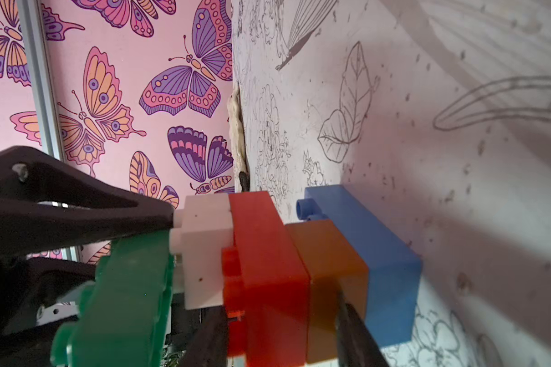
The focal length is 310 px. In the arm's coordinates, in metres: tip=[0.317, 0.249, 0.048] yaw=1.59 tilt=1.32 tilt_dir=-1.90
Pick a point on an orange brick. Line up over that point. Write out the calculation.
Orange brick: at (336, 267)
Going straight down, the gripper lands at: (283, 324)
Gap right in the picture ≈ 0.000 m
Gap up in the picture ≈ 0.016 m
Picture right, in the arm's axes = (cos(yaw), sin(yaw)) = (cos(1.59), sin(1.59)) = (-0.019, 1.000)
Picture up, in the arm's axes = (-sin(yaw), cos(yaw)) = (-1.000, -0.019)
Move = gap right · picture right + gap up · picture up = 0.000 · (-0.019, 1.000) + 0.016 · (-1.000, -0.019) = (-0.016, 0.000) m
Goal = tip + move = (0.317, 0.249) + (-0.016, 0.000) = (0.301, 0.249) m
Distance to move = √((-0.016)² + 0.000²) = 0.016 m
Lined up before moving (within 0.02 m)? 0.016 < 0.02, so yes
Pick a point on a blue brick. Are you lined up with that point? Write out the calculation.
Blue brick: at (394, 263)
Going straight down, the gripper lands at: (283, 324)
Gap right in the picture ≈ 0.003 m
Gap up in the picture ≈ 0.016 m
Picture right, in the arm's axes = (cos(yaw), sin(yaw)) = (cos(1.59), sin(1.59)) = (-0.019, 1.000)
Picture up, in the arm's axes = (-sin(yaw), cos(yaw)) = (-1.000, -0.019)
Move = gap right · picture right + gap up · picture up = 0.003 · (-0.019, 1.000) + 0.016 · (-1.000, -0.019) = (-0.016, 0.003) m
Goal = tip + move = (0.317, 0.249) + (-0.016, 0.003) = (0.301, 0.252) m
Distance to move = √((-0.016)² + 0.003²) = 0.016 m
Lined up (within 0.02 m)? 0.016 < 0.02, so yes
